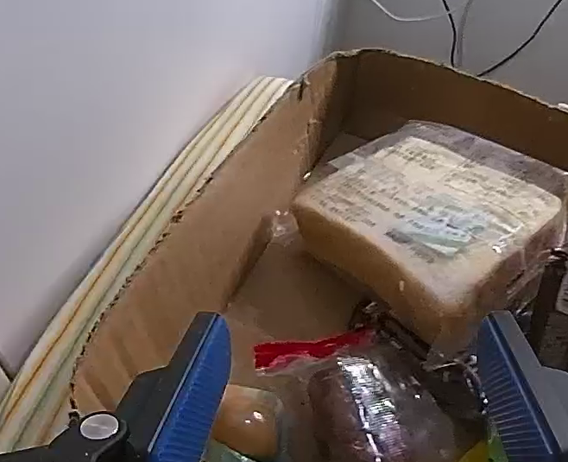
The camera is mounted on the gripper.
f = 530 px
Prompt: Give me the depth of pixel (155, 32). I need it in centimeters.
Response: 24.7 cm

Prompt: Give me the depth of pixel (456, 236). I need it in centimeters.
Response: 19.2 cm

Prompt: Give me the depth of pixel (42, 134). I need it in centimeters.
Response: 19.2 cm

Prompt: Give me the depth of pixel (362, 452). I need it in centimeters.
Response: 15.3 cm

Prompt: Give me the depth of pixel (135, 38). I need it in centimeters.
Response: 23.2 cm

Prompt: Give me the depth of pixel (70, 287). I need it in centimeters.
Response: 24.2 cm

